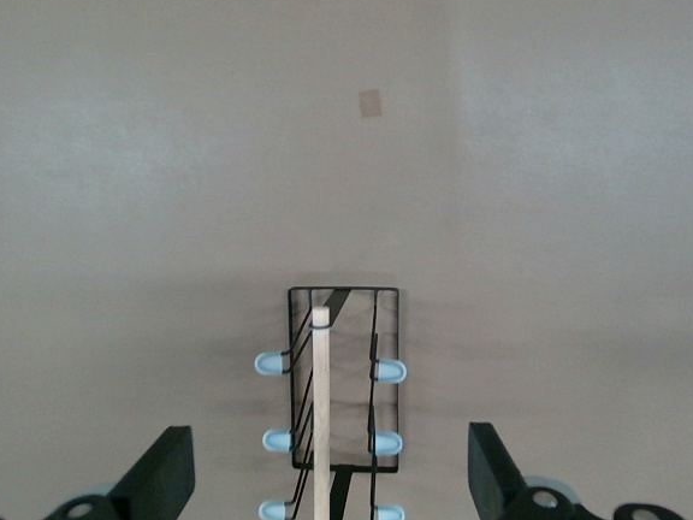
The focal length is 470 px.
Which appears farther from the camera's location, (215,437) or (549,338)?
(215,437)

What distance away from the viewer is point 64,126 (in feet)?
1.852

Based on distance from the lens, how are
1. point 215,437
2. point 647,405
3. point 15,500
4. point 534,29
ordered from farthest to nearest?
point 15,500 > point 215,437 > point 647,405 > point 534,29

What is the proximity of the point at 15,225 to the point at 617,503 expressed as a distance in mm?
812

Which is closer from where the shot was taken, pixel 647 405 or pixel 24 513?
pixel 647 405

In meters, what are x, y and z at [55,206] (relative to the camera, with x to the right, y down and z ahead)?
(-0.356, -0.066, 0.580)

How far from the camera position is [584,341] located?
0.525 meters

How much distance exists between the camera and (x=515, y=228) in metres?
0.518

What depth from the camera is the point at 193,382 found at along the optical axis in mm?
590

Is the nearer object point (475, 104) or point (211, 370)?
point (475, 104)

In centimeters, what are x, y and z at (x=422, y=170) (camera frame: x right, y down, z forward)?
(8.6, -10.1, 52.1)

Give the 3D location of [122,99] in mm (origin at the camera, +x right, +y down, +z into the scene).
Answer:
(-263, -189, 551)

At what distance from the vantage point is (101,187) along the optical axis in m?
0.569

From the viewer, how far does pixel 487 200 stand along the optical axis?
1.697 feet

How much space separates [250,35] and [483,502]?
0.529m

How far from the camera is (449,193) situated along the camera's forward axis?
52.1 cm

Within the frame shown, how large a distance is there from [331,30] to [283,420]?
0.463 m

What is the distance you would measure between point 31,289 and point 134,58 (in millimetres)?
316

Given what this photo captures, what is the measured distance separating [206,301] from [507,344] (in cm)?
36.3

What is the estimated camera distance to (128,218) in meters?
0.571

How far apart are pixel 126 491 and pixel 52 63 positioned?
60.1 cm

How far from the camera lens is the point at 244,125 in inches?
21.21

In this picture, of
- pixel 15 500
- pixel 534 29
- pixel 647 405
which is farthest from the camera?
pixel 15 500
